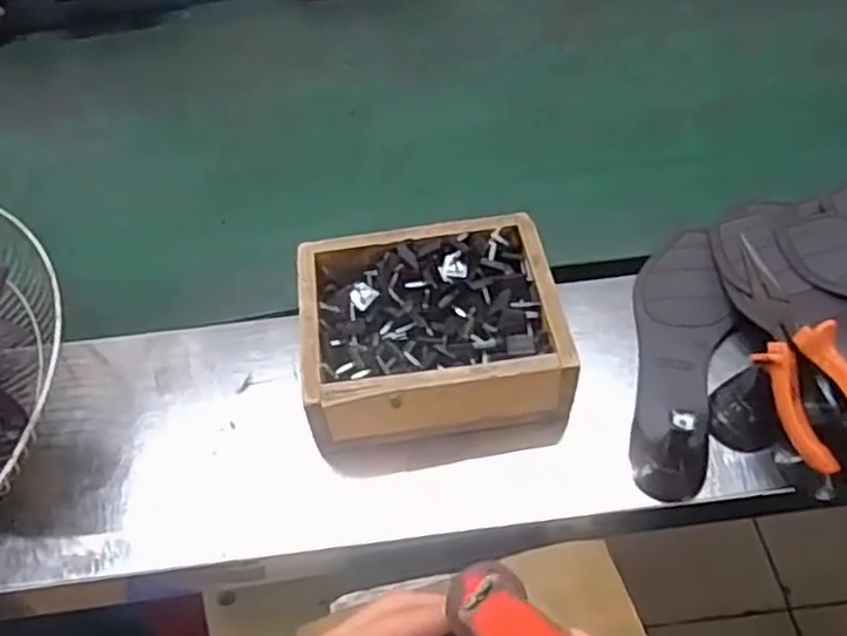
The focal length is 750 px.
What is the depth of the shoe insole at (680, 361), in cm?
54.5
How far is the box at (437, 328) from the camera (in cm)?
54.4
